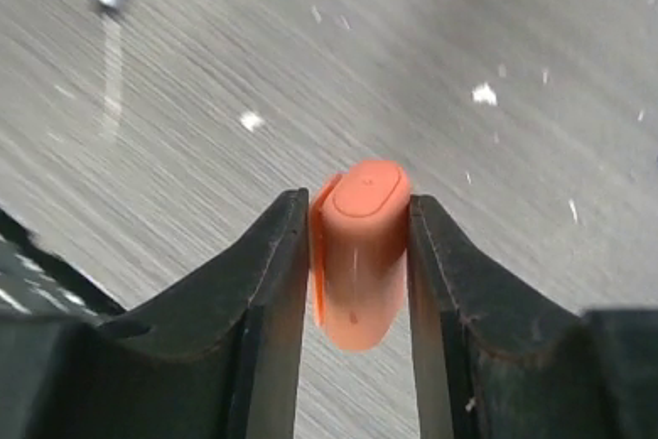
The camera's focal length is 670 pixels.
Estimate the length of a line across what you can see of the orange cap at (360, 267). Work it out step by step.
True size: about 4.2 cm
Edges: (360, 162), (360, 350)
Apparent size = 350 - 162 = 188 px
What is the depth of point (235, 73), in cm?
30.6
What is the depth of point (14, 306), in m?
0.333
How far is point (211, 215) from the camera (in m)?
0.315
